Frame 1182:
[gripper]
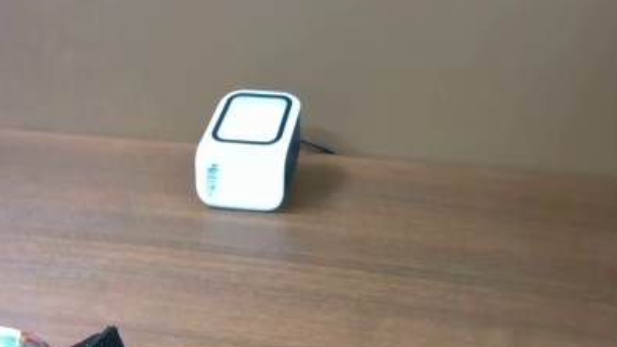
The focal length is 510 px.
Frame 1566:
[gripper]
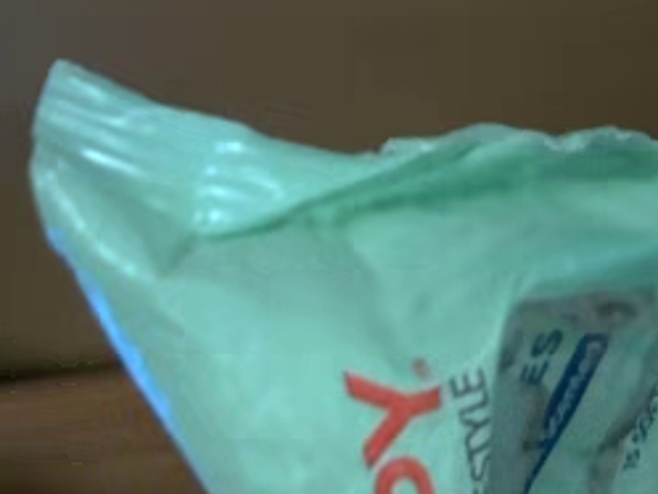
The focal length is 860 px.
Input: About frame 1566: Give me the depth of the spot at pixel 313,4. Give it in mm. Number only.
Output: 223
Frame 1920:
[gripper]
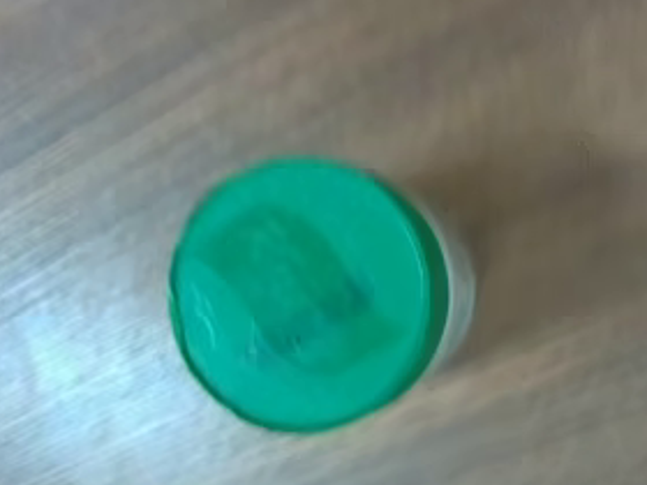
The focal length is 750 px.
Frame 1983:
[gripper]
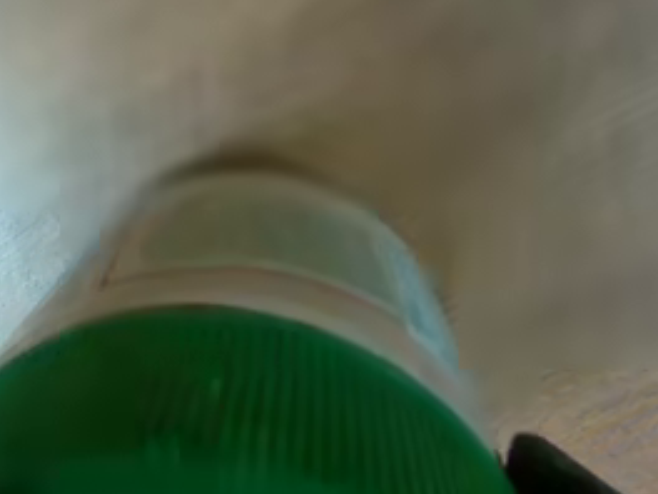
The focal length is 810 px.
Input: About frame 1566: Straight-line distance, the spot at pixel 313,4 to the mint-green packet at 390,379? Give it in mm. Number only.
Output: 170
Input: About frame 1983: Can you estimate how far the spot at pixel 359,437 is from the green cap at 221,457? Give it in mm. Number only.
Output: 13
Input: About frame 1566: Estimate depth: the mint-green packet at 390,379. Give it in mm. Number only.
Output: 70
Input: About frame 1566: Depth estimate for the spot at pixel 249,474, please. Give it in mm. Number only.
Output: 70
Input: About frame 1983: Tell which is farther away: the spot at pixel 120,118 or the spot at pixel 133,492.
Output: spot at pixel 120,118
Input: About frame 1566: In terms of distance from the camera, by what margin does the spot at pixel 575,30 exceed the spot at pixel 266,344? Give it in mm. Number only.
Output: 173
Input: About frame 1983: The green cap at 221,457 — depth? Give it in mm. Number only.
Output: 65
